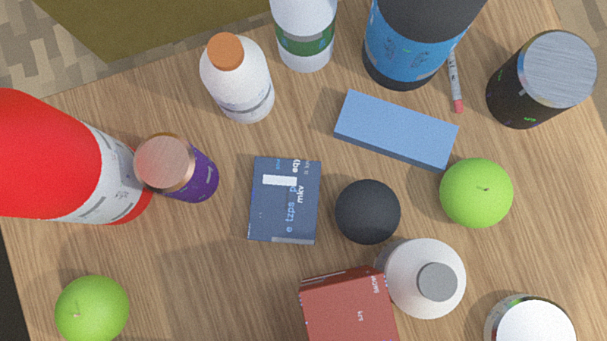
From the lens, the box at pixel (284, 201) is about five hundred ninety-six millimetres away.
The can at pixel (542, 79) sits five hundred twenty millimetres from the camera.
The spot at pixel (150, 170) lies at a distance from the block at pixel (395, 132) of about two hundred forty-eight millimetres.
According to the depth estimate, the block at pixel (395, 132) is five hundred ninety-four millimetres from the camera.
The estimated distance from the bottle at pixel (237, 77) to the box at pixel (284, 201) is one hundred forty-nine millimetres.
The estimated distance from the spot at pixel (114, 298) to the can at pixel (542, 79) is four hundred forty-nine millimetres.
